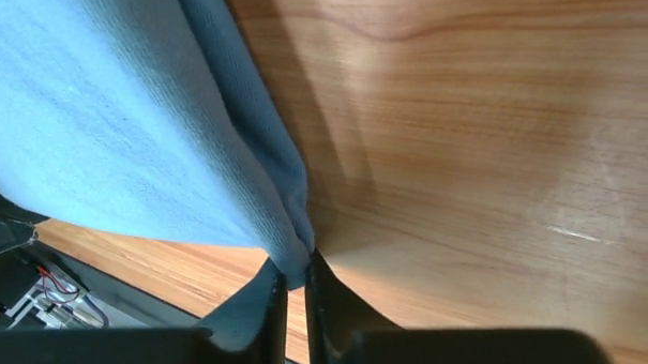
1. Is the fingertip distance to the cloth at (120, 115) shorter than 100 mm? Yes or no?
yes
